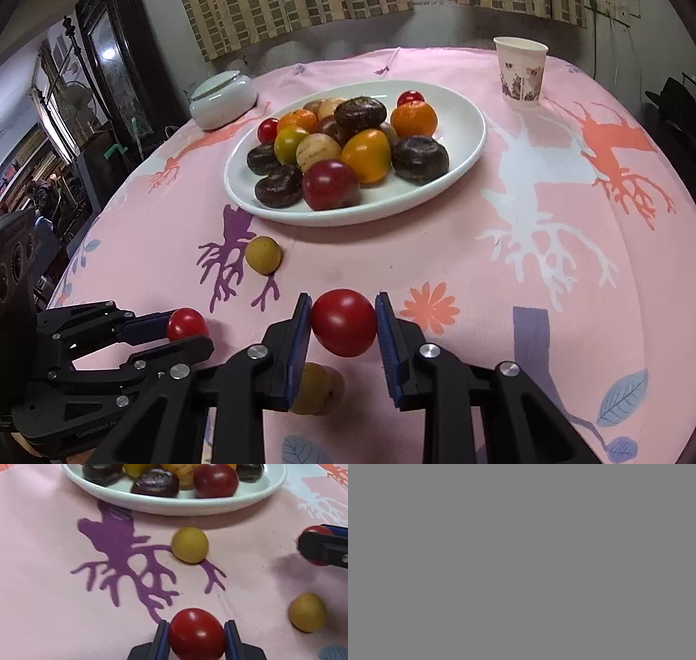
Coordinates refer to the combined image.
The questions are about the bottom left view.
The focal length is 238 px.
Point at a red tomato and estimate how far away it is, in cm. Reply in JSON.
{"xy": [196, 636], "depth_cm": 10.3}
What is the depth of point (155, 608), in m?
0.151
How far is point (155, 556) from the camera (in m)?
0.175
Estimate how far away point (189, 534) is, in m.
0.165
